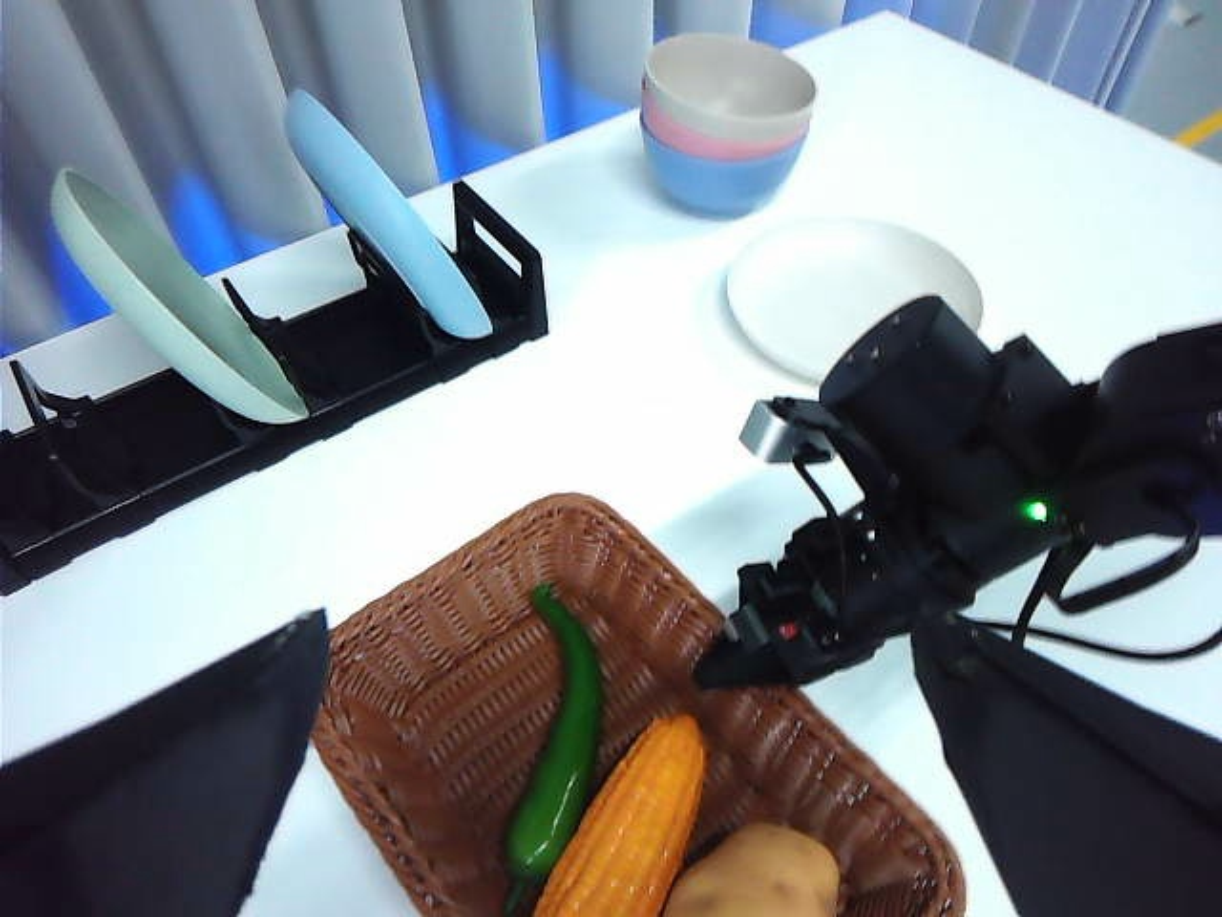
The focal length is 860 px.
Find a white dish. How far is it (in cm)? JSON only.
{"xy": [812, 285], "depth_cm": 74.1}
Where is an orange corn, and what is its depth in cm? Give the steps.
Pixel: (617, 868)
Opposite edges: (591, 806), (683, 848)
Span in pixels = √((683 - 591)² + (848 - 806)²) = 101 px
True span ≈ 4.6 cm
Distance = focal length · true span / span in pixels = 860 · 4.6 / 101 = 39.2 cm
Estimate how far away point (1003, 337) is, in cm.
70.9
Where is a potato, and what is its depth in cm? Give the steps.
Pixel: (770, 870)
Opposite edges: (686, 870), (837, 870)
Span in pixels = 837 - 686 = 151 px
True span ≈ 6.7 cm
Distance = focal length · true span / span in pixels = 860 · 6.7 / 151 = 38.2 cm
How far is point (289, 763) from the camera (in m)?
0.115
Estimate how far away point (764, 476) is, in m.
0.609
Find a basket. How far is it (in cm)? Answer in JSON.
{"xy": [443, 686], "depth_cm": 49.2}
